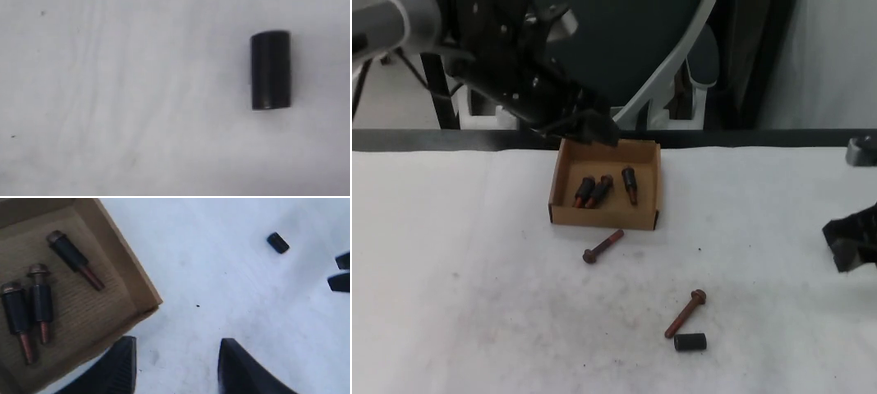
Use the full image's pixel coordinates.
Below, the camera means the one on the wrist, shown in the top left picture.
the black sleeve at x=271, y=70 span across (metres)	0.018
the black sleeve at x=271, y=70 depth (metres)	0.171
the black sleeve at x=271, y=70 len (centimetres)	3.5
